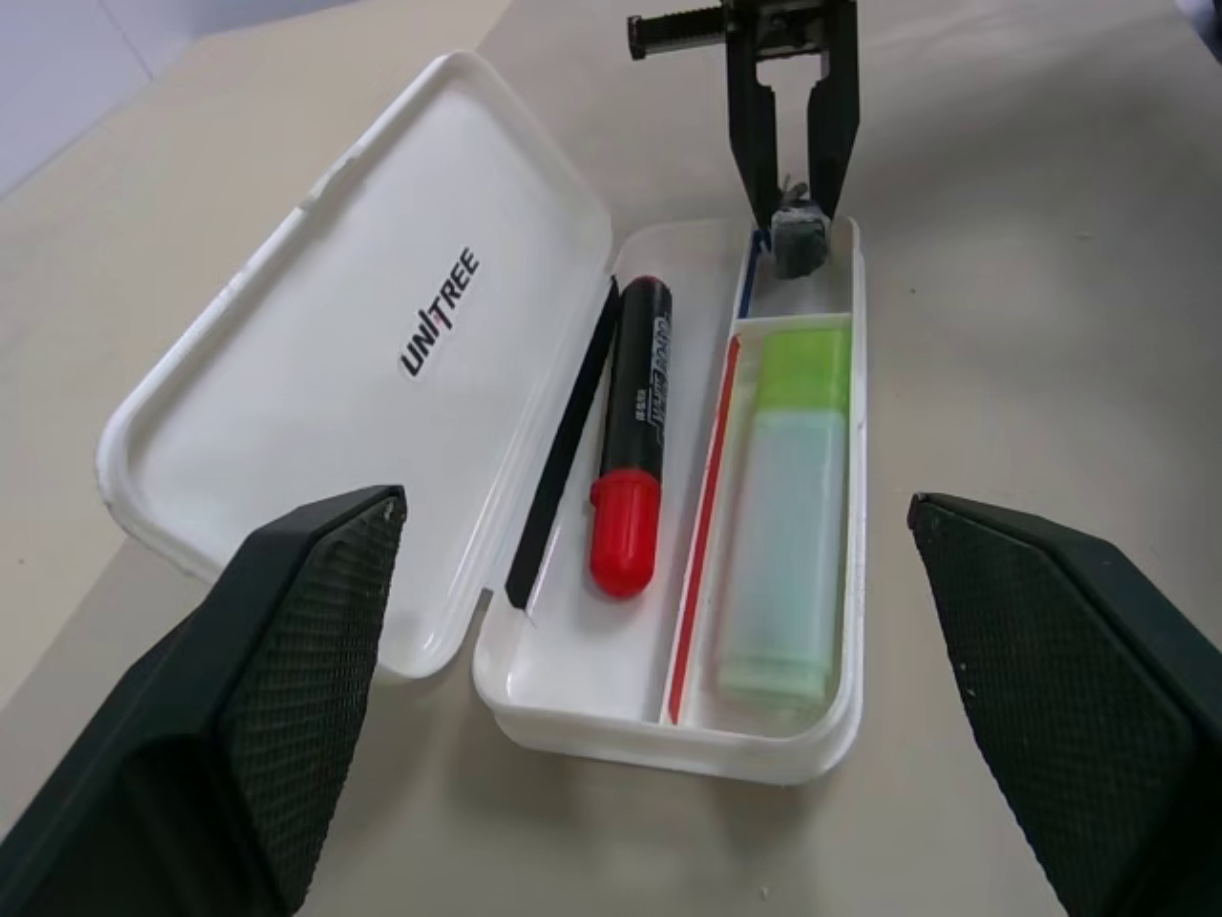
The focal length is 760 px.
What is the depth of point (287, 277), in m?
0.18
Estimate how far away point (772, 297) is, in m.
0.27
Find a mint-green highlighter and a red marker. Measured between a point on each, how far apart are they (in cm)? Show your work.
Mint-green highlighter: at (778, 644), depth ≈ 17.8 cm
Red marker: at (625, 495), depth ≈ 20.8 cm
Gap in the image plane ≈ 4.9 cm
Depth gap = 20.8 - 17.8 = 3.0 cm
Total distance = √(gap in the image plane² + depth gap²) = √(4.9² + 3.0²) = 5.7 cm
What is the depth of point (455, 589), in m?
0.20
